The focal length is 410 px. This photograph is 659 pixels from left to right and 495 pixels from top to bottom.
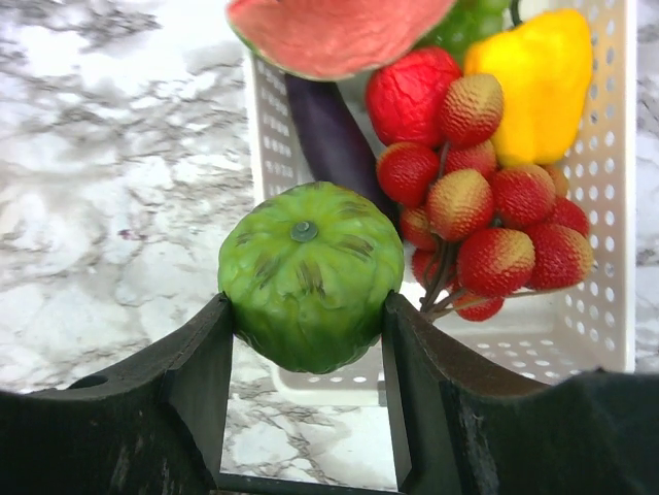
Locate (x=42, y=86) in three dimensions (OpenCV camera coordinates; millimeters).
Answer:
(-244, -138, 335)

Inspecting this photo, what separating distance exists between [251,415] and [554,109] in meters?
0.32

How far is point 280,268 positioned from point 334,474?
28.4 cm

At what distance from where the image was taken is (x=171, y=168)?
330mm

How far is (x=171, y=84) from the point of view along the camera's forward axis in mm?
322

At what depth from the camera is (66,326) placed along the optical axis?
357 mm

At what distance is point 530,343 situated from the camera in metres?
0.29

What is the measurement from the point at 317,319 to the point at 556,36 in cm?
21.1

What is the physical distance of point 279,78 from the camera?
0.28m

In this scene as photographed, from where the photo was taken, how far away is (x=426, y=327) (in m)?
0.10

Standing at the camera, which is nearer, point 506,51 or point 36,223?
point 506,51

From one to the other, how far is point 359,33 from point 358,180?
85 millimetres

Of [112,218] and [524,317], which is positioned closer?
[524,317]

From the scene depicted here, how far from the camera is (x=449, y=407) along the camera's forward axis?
2.76 inches

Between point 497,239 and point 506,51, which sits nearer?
point 497,239

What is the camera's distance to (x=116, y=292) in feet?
1.14

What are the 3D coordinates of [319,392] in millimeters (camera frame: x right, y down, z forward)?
(-8, 87, 247)

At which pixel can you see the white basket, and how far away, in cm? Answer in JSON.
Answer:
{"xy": [608, 206], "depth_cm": 23.0}

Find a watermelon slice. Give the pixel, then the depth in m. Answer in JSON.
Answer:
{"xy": [330, 30], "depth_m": 0.220}
